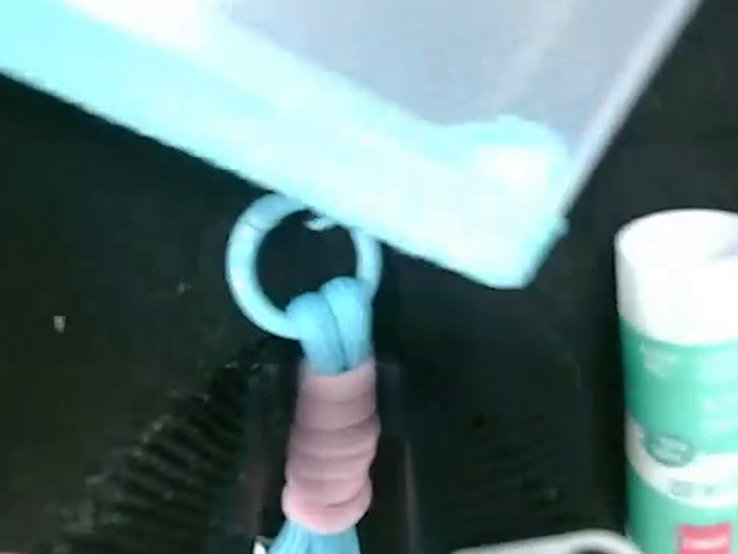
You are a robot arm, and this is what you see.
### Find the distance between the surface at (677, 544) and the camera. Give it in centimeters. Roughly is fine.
14 centimeters

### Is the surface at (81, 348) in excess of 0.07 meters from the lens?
Yes

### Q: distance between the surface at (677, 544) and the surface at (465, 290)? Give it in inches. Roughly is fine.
3 inches

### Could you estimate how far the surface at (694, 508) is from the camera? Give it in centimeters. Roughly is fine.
13 centimeters

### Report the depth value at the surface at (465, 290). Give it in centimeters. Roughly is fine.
13 centimeters

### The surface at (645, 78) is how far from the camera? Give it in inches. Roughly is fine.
4 inches

